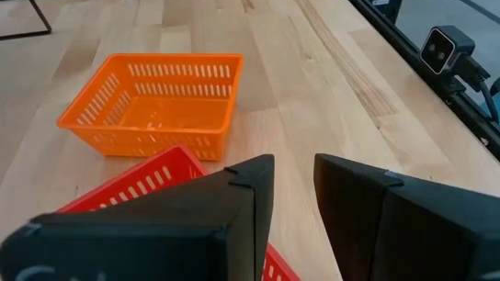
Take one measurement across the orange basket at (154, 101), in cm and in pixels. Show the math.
Physical size ≈ 15.7 cm
Edge pixels: (74, 99), (233, 108)
Apparent size = √((233 − 74)² + (108 − 99)²) = 159 px
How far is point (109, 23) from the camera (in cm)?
51.9
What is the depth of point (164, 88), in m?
0.36
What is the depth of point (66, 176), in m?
0.29
